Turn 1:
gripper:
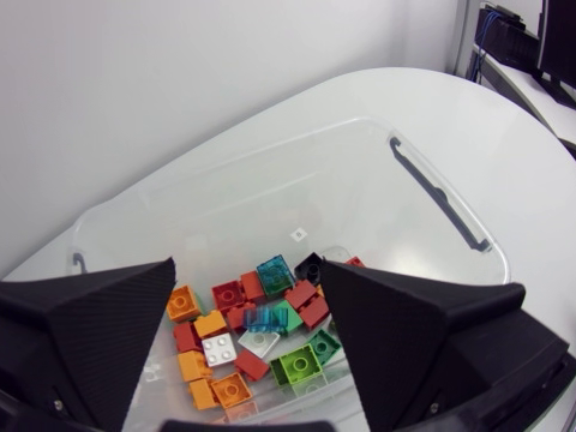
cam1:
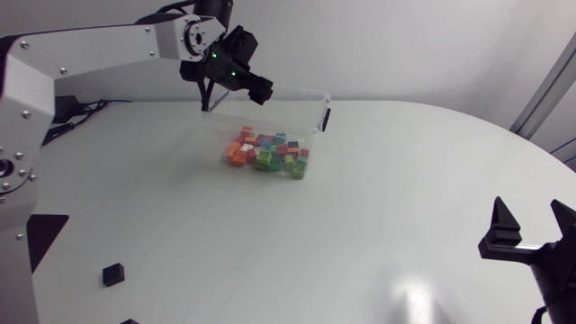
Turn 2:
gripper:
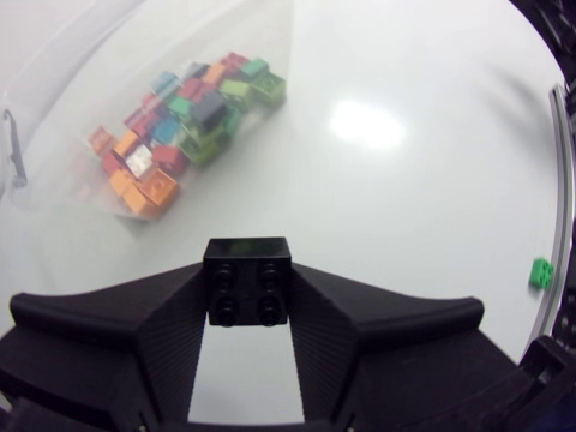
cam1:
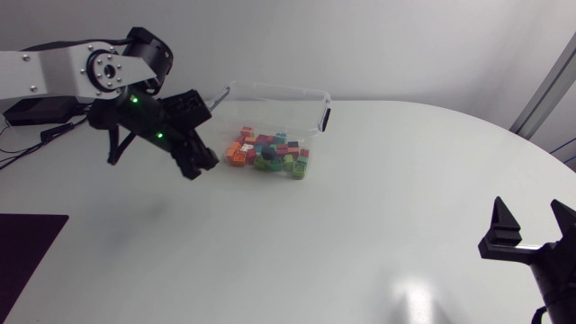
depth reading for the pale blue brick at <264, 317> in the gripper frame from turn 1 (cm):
26.7
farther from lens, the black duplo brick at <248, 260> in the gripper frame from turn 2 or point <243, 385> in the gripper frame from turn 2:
point <243, 385> in the gripper frame from turn 2
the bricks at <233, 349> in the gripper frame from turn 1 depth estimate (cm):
25.8
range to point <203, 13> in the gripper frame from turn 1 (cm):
33.1
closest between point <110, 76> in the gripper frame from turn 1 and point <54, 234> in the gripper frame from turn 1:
point <110, 76> in the gripper frame from turn 1
